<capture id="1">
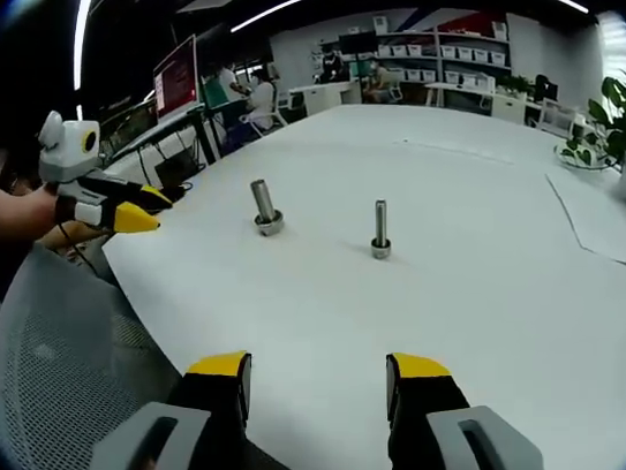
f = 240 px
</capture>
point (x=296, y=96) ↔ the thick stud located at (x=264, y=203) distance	3798 mm
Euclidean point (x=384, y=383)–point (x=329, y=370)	42 mm
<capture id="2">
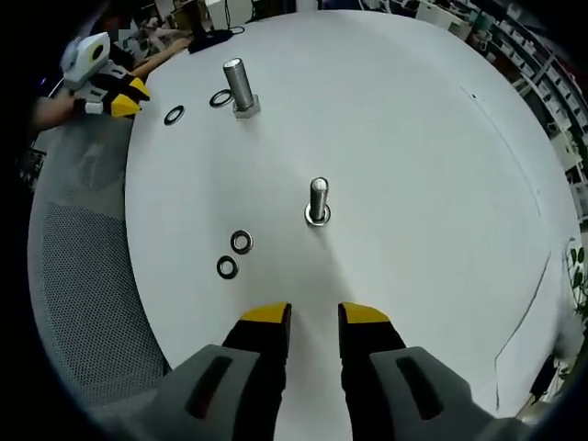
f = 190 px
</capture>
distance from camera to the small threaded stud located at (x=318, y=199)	109 mm
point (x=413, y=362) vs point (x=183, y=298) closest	point (x=413, y=362)
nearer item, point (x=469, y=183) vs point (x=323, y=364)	point (x=323, y=364)
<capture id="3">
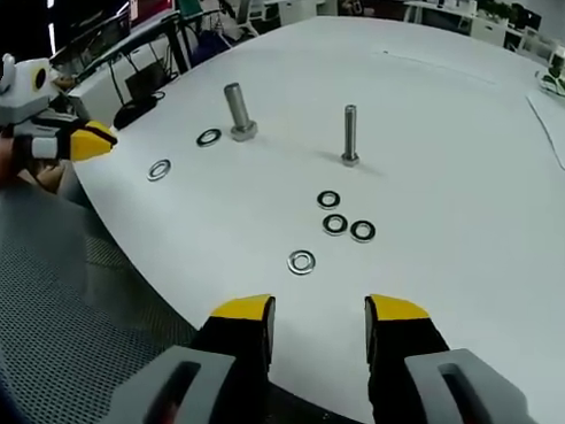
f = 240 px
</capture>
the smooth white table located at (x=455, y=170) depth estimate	193 mm
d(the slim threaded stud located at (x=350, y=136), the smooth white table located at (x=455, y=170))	115 mm
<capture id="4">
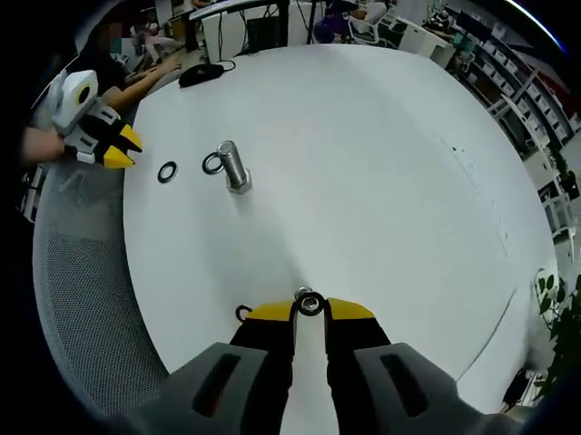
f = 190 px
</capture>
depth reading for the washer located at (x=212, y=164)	229 mm
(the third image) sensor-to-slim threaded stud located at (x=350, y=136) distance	198 mm
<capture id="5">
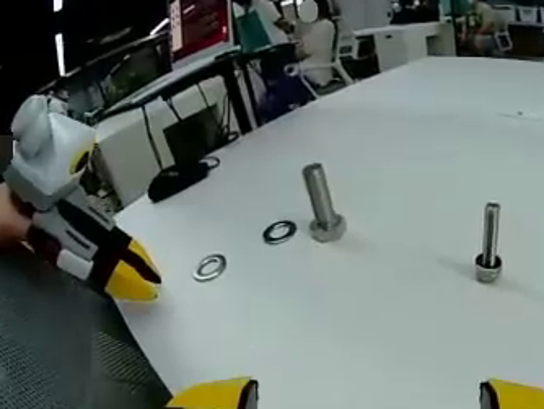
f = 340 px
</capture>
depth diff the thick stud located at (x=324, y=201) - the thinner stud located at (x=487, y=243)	105 mm
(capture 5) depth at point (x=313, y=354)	207 mm
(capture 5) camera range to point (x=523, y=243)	217 mm
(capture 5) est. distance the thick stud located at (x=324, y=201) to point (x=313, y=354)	137 mm
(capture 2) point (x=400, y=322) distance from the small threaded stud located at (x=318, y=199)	121 mm
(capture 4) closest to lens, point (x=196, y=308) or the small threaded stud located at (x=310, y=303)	the small threaded stud located at (x=310, y=303)
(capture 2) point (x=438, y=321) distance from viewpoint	126 mm
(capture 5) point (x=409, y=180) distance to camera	357 mm
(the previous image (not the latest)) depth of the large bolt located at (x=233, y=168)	179 mm
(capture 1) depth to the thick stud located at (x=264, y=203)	291 mm
